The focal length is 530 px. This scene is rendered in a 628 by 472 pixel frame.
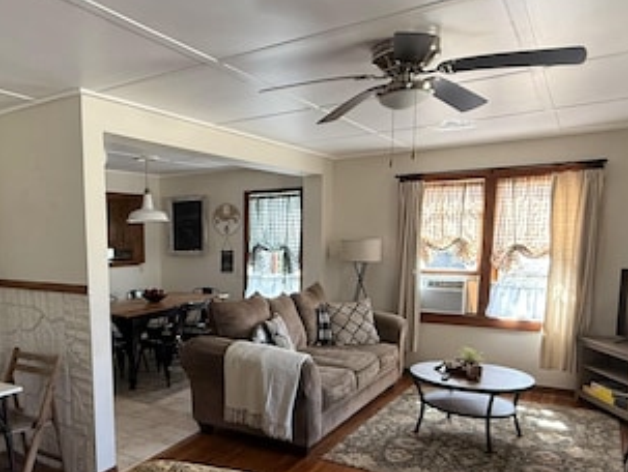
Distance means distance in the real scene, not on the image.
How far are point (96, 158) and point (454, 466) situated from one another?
3.01 meters

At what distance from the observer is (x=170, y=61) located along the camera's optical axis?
8.33 ft

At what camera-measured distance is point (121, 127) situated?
3160 mm

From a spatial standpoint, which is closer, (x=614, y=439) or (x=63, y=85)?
(x=63, y=85)

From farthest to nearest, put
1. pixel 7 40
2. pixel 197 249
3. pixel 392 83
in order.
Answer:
1. pixel 197 249
2. pixel 392 83
3. pixel 7 40

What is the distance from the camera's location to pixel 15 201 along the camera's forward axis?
10.3ft

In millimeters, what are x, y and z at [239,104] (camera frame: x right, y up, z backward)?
(-523, 826, -3502)

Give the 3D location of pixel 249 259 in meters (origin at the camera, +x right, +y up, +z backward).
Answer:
(-0.92, -0.34, -7.02)

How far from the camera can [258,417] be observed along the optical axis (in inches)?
142

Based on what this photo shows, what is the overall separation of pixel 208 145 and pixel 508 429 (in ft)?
10.3

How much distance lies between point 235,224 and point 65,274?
4.20 meters

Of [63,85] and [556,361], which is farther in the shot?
[556,361]

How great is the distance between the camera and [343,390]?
403cm

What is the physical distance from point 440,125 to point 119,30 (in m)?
3.07

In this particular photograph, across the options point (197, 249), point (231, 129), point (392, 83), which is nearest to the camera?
point (392, 83)

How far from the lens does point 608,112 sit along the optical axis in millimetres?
4689

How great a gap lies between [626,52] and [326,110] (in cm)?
158

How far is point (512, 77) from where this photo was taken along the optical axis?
134 inches

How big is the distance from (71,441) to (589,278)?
14.9 ft

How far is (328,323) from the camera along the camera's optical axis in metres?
5.18

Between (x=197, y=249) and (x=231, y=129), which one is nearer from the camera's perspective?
(x=231, y=129)

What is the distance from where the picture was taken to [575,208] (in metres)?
5.41

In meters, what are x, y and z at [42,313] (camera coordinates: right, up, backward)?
(-1.74, -0.49, -3.05)
